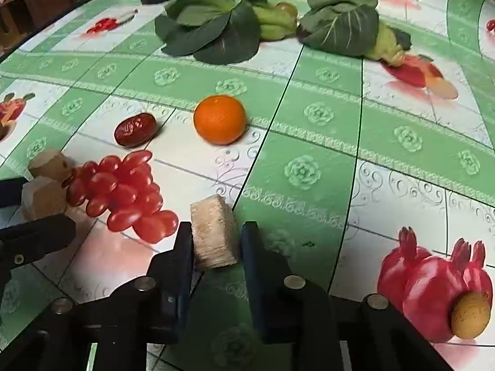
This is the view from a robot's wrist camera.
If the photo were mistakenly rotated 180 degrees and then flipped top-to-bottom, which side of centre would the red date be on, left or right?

right

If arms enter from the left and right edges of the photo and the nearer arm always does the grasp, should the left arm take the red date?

yes

